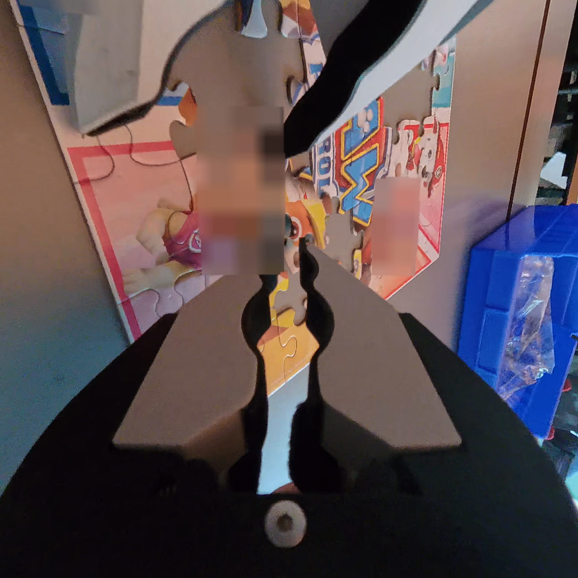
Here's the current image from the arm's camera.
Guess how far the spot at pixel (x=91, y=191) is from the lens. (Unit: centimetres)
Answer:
The camera is 9.9 cm from the spot at pixel (x=91, y=191).
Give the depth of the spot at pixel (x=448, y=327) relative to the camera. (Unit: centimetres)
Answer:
38.5 cm.
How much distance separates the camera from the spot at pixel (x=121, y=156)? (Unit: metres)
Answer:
I'd estimate 0.103 m.
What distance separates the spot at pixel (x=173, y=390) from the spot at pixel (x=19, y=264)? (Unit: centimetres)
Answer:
roughly 5.6 cm
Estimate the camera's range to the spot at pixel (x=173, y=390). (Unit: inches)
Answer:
Its depth is about 2.9 in.
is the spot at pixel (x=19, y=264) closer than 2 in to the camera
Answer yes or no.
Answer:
no
